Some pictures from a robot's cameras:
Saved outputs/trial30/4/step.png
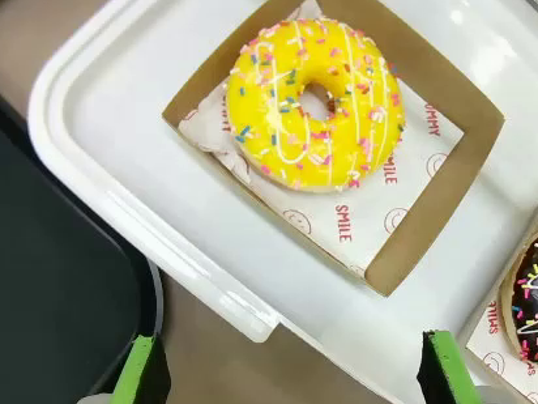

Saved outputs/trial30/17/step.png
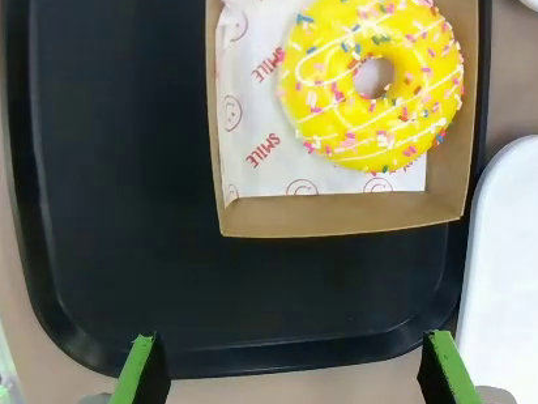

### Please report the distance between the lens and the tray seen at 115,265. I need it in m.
The tray seen at 115,265 appears at a camera distance of 0.259 meters.

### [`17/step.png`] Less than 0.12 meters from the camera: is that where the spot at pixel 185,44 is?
No

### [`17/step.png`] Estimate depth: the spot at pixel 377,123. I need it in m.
Relative to the camera, the spot at pixel 377,123 sits at a depth of 0.214 meters.

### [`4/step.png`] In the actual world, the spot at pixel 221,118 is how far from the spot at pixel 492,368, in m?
The spot at pixel 492,368 lies at a distance from the spot at pixel 221,118 of about 0.210 meters.

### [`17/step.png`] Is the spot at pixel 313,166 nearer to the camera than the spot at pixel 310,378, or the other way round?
Depth-wise, of the spot at pixel 310,378 and the spot at pixel 313,166, the nearer is the spot at pixel 313,166.

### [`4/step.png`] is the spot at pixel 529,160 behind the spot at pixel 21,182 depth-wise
Yes

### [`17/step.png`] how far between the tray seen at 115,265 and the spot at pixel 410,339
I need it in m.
The spot at pixel 410,339 lies at a distance from the tray seen at 115,265 of about 0.187 meters.

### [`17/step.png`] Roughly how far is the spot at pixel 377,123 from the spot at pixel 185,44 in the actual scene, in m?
distance from the spot at pixel 377,123 to the spot at pixel 185,44 is roughly 0.106 meters

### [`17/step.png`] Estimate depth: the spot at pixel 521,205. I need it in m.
The scene depth at the spot at pixel 521,205 is 0.265 meters.

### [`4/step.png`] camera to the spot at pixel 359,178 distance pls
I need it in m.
The distance between the lens and the spot at pixel 359,178 is 0.231 meters.

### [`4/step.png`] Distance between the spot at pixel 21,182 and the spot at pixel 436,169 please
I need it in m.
Measured point to point, the spot at pixel 21,182 and the spot at pixel 436,169 are 0.238 meters apart.

